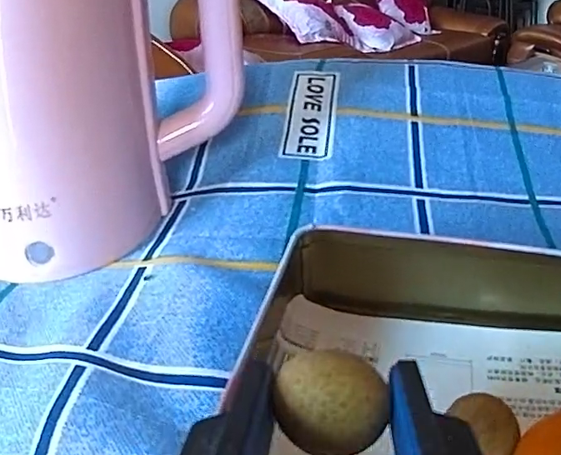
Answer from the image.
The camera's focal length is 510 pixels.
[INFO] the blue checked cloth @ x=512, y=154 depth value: 338 mm.
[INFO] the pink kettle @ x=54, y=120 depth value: 236 mm.
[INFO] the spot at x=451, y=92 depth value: 381 mm.
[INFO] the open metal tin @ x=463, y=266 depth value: 209 mm.
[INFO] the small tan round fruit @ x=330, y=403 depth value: 103 mm.
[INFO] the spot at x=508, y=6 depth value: 3298 mm.
